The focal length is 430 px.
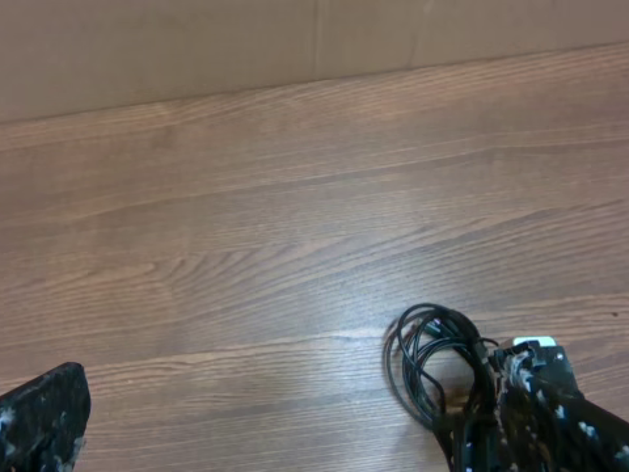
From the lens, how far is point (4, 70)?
0.542 metres

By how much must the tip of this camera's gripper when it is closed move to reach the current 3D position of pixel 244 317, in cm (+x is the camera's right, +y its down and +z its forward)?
(-8.4, 6.9, 43.8)

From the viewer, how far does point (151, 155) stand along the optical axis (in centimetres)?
61.0

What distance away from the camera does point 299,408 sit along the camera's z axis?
499 millimetres

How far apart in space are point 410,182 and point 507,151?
15.0cm

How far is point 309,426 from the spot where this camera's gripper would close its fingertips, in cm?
43.9

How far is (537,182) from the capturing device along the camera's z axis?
0.598 m

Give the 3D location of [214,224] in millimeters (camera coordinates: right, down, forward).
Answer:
(-137, -15, 574)

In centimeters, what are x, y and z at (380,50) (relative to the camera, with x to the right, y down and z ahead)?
(9.5, -26.9, 62.0)

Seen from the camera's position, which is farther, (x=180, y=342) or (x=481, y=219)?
(x=481, y=219)

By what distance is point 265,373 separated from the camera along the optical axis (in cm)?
51.2

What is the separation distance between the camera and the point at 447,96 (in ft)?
2.116

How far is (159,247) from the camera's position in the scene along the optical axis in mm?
563

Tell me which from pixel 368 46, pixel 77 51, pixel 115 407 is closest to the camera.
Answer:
pixel 115 407

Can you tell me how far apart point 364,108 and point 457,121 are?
0.450 feet

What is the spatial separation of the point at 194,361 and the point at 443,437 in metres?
0.297

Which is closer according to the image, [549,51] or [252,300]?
[252,300]

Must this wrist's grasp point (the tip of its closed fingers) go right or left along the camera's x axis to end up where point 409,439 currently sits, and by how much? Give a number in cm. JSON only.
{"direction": "right", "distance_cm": 11.3}

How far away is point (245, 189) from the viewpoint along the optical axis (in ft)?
1.945

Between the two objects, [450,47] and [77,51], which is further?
[450,47]

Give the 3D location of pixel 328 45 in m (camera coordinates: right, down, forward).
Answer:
(0.019, -0.266, 0.593)

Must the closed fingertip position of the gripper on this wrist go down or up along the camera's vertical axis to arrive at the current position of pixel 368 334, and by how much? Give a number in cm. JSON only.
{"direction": "down", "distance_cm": 8.8}

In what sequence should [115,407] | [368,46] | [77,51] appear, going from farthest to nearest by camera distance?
[368,46], [77,51], [115,407]

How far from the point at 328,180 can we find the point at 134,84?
313 mm

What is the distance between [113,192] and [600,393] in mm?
673

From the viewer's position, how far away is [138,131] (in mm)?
623

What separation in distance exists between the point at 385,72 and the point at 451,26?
0.110 m
